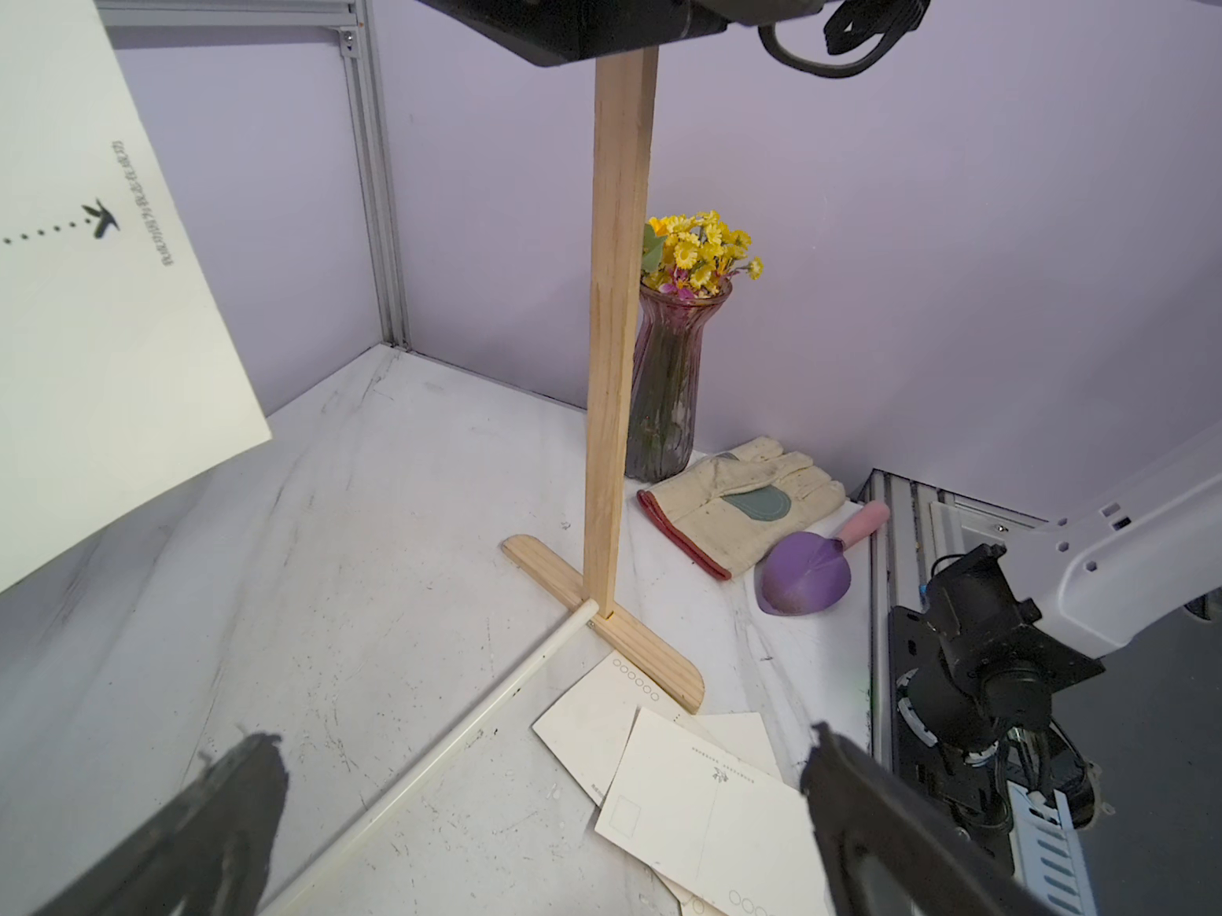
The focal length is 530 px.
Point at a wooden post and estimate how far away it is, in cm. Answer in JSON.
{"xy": [625, 73], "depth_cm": 24.2}
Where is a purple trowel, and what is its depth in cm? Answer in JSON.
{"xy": [804, 578], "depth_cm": 51.0}
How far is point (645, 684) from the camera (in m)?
0.439
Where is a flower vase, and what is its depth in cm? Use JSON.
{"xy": [668, 348], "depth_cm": 54.8}
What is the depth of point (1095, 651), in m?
0.319
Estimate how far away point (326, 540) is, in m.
0.530
